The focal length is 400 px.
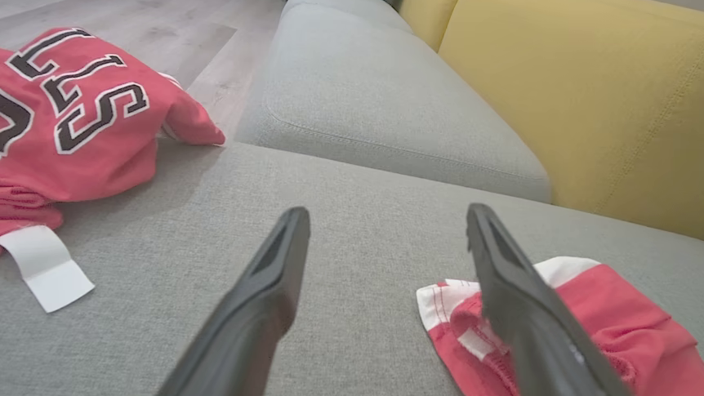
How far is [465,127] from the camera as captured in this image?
2.345 feet

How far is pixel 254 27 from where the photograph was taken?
2.40m

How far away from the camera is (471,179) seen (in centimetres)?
65.7

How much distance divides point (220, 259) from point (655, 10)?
83.9cm

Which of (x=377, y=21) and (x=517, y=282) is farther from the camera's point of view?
(x=377, y=21)

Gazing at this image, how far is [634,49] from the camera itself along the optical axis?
0.64 metres

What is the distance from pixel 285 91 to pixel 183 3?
7.163 ft

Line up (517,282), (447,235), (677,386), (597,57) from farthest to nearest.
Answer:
(597,57) > (447,235) > (677,386) > (517,282)

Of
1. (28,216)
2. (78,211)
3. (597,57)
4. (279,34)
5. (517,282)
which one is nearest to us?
(517,282)

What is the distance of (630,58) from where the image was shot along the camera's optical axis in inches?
25.29

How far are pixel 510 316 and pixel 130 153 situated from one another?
0.938 feet

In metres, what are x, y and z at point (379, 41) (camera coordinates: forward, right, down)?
(1.157, 0.081, -0.463)

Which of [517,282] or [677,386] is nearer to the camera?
[517,282]

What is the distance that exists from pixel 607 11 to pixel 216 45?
5.535 ft

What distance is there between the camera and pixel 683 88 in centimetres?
56.0

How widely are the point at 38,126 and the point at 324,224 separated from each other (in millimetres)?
201

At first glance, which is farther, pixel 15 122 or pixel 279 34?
pixel 279 34

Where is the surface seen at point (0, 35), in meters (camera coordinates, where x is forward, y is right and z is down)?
(1.362, -1.181, -0.546)

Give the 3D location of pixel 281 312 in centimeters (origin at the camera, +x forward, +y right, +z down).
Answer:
(7.9, -1.3, 2.2)

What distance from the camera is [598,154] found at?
0.68 metres

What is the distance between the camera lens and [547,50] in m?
0.87

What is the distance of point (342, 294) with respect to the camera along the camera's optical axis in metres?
0.27

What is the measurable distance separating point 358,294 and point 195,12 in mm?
2505
